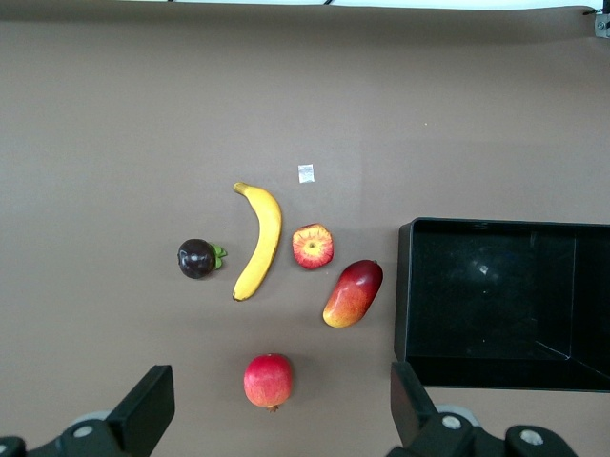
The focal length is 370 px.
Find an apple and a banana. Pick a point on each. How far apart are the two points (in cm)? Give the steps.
Apple: at (312, 240), depth: about 55.5 cm
Banana: at (263, 204), depth: about 58.4 cm
Gap across the image: about 9.5 cm
Depth gap = 58.4 - 55.5 = 2.9 cm
Distance = sqrt(gap across the image^2 + depth gap^2) = sqrt(9.5^2 + 2.9^2) = 9.9 cm
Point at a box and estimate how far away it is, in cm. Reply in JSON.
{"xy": [502, 300], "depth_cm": 61.6}
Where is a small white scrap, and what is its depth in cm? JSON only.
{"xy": [306, 170], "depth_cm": 61.1}
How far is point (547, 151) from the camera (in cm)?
61.3
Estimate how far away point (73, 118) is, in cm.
60.4
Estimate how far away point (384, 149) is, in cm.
61.1
